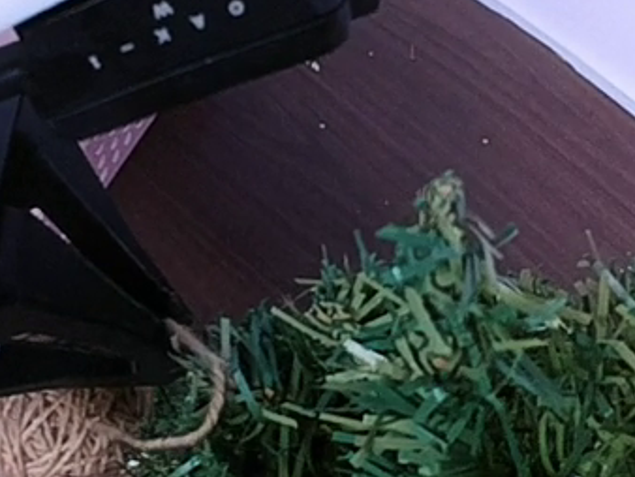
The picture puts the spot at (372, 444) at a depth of 0.092 m.
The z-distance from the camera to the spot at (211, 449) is 0.121 m.
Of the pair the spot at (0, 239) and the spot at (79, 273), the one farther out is the spot at (79, 273).
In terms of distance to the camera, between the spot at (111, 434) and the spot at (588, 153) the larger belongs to the spot at (588, 153).
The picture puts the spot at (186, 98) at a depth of 0.085 m.
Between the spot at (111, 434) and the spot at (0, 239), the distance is 0.071 m.
